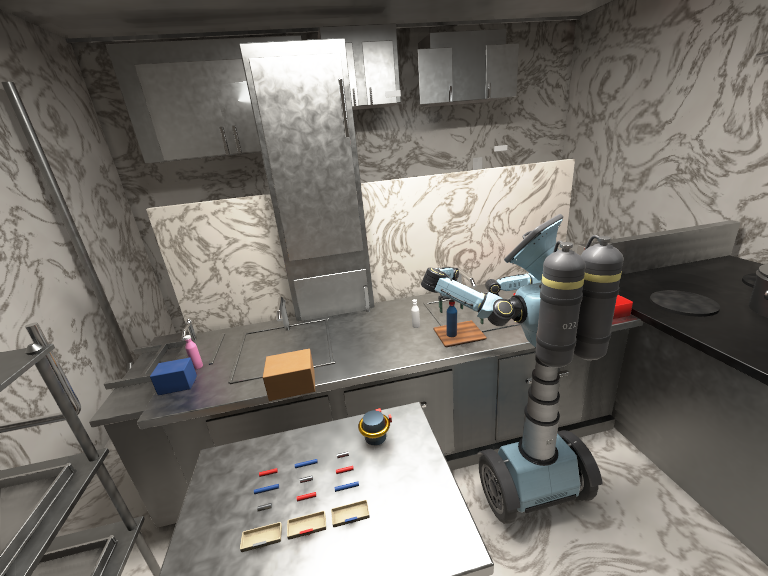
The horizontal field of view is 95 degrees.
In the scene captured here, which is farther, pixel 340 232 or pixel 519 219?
pixel 519 219

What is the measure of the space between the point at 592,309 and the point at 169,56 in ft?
11.15

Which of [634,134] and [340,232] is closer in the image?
[340,232]

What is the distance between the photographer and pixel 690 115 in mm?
2927

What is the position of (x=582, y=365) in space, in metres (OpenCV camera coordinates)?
(1.224, 0.478, 2.185)

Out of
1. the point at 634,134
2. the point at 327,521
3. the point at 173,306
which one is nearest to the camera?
the point at 327,521

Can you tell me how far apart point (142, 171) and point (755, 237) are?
17.509 ft

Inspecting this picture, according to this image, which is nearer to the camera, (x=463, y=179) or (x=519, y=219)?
(x=463, y=179)

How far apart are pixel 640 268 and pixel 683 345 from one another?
89.1 centimetres

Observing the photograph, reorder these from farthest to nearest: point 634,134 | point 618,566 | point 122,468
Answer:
point 634,134
point 122,468
point 618,566

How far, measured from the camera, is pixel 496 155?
427.6cm

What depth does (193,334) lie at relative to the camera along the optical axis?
2293 mm

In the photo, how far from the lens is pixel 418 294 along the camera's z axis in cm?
265.1

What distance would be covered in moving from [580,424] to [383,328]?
4.863ft

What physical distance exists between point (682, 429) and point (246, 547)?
221.9 centimetres

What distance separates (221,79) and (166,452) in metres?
2.75

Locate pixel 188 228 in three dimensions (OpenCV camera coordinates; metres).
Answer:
(-1.189, -0.362, 2.156)

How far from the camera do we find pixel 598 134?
386.2cm

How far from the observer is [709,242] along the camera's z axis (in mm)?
2613

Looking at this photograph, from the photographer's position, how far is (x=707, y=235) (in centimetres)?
258.5

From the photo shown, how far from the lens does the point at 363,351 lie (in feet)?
6.58

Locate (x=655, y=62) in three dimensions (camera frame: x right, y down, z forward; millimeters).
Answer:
(2402, -1995, 3136)

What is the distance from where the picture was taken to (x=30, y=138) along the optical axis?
232.9 centimetres
